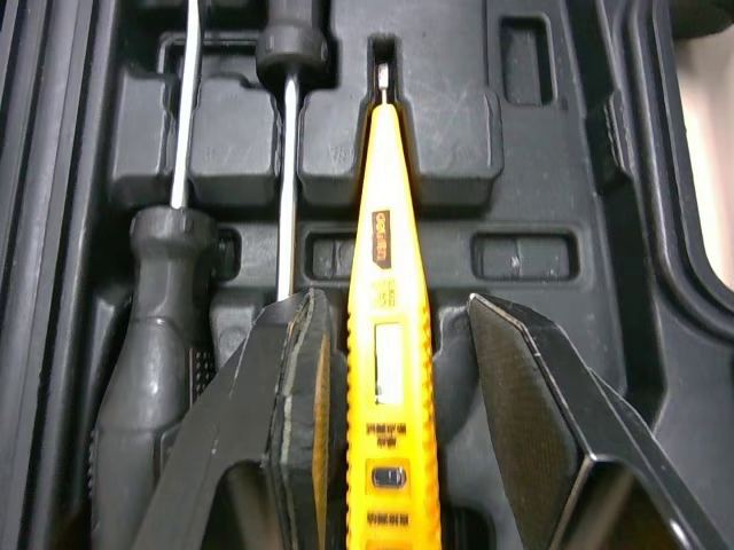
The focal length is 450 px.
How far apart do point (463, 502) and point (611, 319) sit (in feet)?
0.181

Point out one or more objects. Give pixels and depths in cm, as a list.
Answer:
- yellow voltage tester pen [385, 230]: 9.8 cm

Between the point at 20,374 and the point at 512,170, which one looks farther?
the point at 512,170

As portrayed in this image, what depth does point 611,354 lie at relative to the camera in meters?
0.106

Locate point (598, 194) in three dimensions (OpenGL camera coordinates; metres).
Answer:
(0.058, 0.020, -0.113)

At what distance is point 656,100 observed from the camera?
0.103 metres

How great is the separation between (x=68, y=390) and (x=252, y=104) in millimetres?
72

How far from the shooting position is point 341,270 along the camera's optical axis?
0.366ft

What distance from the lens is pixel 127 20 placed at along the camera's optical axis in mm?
112

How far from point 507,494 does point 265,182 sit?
0.080 metres

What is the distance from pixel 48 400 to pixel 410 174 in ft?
0.288

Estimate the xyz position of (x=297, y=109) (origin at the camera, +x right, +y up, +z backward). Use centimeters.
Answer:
(-1.7, 4.0, -10.9)

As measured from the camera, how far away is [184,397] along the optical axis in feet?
0.291

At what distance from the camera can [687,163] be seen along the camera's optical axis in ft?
0.324

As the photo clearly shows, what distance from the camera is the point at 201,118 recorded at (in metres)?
0.105

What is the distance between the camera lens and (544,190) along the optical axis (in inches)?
4.55
